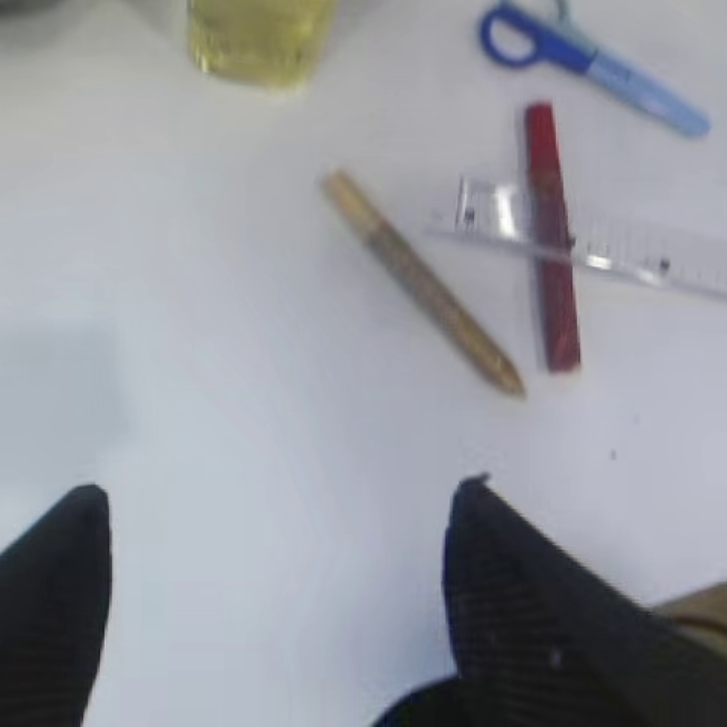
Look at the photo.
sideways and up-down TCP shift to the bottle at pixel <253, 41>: 1 cm to the left; 8 cm up
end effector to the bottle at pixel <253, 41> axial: 23 cm
